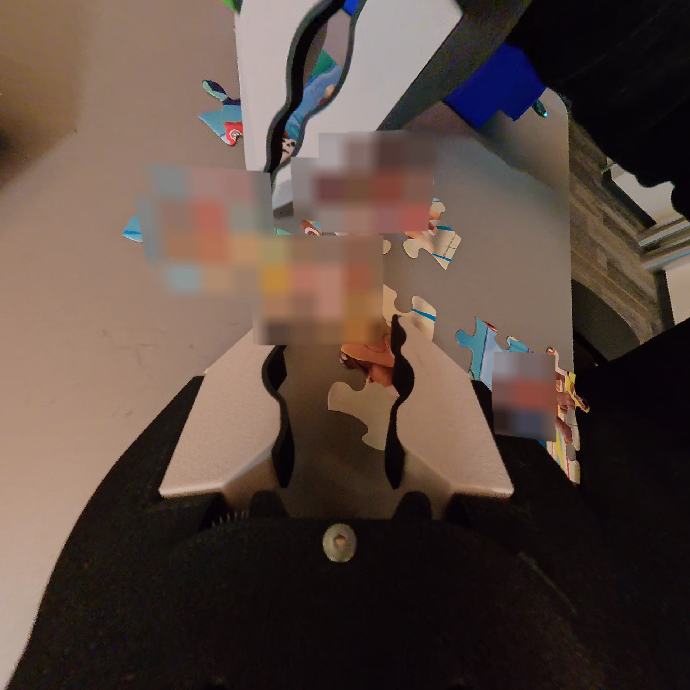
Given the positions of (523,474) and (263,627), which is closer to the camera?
(263,627)

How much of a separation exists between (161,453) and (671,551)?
27.1 cm

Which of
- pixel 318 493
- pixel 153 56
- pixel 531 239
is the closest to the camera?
pixel 318 493

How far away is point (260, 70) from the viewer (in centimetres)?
10.2

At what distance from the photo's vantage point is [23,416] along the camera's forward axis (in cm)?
10.2

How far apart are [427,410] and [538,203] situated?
33.2 cm

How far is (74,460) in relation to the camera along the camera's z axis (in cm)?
10.5

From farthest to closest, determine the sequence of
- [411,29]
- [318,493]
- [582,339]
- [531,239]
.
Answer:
[582,339] > [531,239] > [318,493] > [411,29]

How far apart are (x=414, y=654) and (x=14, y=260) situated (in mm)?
173

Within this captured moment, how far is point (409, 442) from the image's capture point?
7.2cm

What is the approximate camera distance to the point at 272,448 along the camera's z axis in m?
0.070

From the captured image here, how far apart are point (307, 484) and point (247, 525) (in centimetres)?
9.1

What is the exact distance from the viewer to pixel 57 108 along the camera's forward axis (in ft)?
0.434

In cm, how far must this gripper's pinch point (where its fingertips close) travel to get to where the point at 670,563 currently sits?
23.6

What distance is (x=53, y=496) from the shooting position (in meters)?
0.100

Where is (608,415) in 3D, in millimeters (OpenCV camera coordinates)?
(208, 56, 229)

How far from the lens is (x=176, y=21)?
0.172 metres

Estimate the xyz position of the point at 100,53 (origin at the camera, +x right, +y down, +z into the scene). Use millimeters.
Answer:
(-124, -149, 147)

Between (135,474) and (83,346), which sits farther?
(83,346)

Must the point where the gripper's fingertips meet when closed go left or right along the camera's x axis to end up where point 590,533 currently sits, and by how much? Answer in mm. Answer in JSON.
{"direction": "right", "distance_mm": 47}

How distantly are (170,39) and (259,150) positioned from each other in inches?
4.97

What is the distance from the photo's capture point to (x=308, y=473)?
0.453 feet

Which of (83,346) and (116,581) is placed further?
(83,346)

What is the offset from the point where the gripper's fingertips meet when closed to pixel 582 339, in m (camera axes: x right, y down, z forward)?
(0.316, 0.007, 0.233)

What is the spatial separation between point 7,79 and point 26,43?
0.080 ft

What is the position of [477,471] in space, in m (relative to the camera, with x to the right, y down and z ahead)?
(0.030, 0.029, 0.066)

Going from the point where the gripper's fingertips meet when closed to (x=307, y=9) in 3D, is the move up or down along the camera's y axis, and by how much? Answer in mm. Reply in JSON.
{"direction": "up", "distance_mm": 90}
